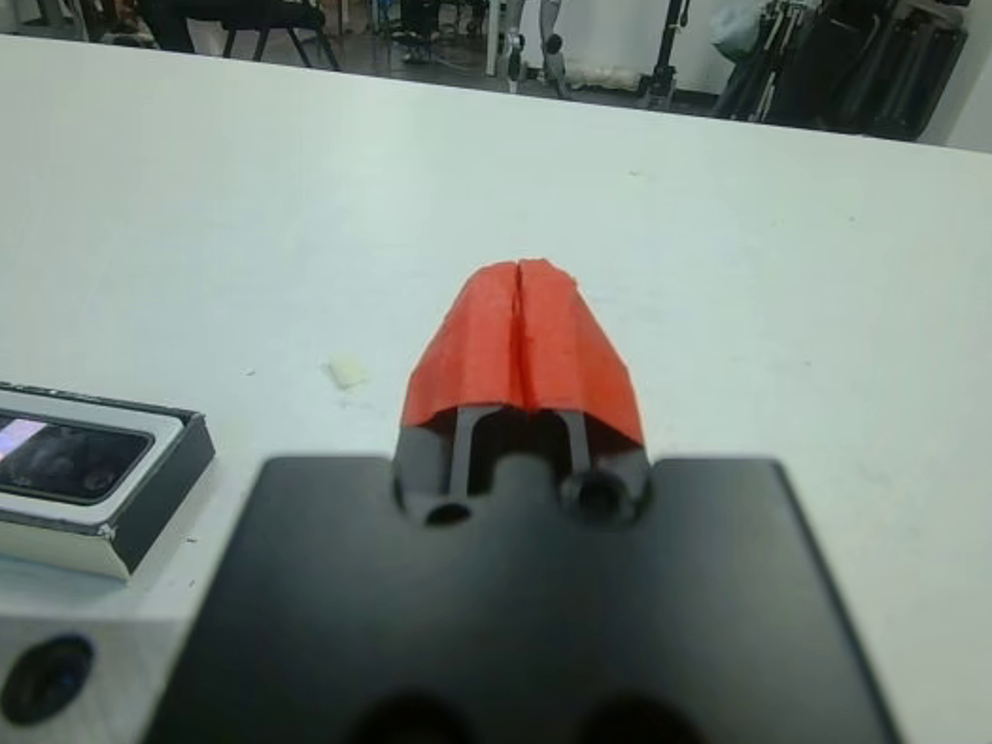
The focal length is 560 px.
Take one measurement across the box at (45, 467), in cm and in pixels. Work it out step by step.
True size ≈ 5.4 cm
Edges: (32, 561), (57, 391)
Apparent size = √((57 − 32)² + (561 − 391)²) = 172 px
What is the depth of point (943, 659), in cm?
16.3
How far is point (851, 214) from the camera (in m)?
0.431
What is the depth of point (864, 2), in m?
1.557
